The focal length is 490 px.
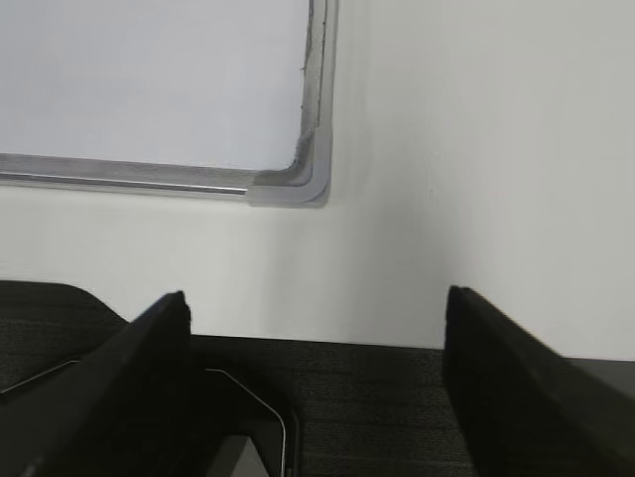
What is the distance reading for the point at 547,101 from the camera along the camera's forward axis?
302 mm

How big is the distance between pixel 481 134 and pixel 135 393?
262mm

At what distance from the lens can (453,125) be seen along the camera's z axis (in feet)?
0.985

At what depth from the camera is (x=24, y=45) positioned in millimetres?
309

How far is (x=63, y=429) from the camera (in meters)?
0.067

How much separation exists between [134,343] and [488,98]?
0.272 meters

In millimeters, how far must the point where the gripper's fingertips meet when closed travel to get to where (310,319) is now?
160

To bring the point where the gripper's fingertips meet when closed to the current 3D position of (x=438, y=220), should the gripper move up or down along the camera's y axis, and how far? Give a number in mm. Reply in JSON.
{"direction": "up", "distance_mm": 26}

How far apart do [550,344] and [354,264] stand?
0.382ft

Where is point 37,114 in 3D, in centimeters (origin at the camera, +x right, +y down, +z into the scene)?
(-17.2, -6.4, 29.9)

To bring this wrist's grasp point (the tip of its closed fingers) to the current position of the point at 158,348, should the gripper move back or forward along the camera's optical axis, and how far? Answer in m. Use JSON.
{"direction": "back", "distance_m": 0.023}

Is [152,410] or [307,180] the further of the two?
[307,180]

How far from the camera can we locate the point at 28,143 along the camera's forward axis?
0.966 feet

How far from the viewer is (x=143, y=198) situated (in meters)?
0.294

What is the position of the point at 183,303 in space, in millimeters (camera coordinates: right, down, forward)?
(-32, 19, 114)

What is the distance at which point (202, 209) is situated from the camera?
0.959 ft

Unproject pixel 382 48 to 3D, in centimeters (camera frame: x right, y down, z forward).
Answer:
(4.0, -11.0, 31.2)

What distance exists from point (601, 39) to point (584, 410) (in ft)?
1.025

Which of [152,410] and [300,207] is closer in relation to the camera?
[152,410]

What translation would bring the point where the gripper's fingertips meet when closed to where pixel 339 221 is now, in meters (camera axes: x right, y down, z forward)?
(0.013, -0.025, 0.168)

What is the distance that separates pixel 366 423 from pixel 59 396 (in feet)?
3.087

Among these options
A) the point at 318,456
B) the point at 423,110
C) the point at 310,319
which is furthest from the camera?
the point at 318,456

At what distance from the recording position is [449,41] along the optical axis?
0.312 metres

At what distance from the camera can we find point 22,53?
12.14 inches

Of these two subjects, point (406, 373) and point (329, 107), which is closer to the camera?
point (329, 107)

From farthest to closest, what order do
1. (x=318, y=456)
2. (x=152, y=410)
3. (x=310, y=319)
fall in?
(x=318, y=456)
(x=310, y=319)
(x=152, y=410)

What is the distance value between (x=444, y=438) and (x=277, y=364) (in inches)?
13.63
